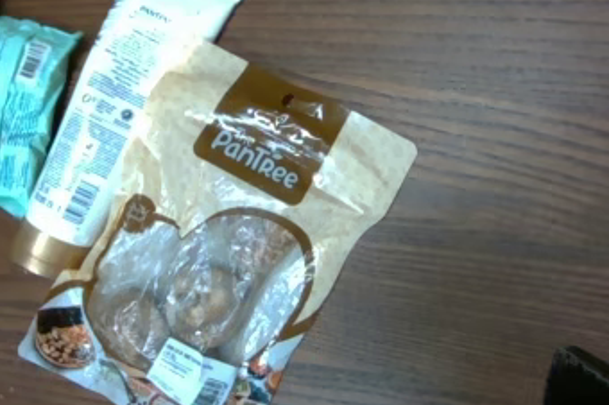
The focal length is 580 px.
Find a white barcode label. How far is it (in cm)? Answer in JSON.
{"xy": [196, 379], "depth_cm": 33.9}
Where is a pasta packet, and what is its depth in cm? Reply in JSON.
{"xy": [262, 174], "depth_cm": 33.1}
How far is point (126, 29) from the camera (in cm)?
35.8
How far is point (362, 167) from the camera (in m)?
0.332
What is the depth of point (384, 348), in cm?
33.4
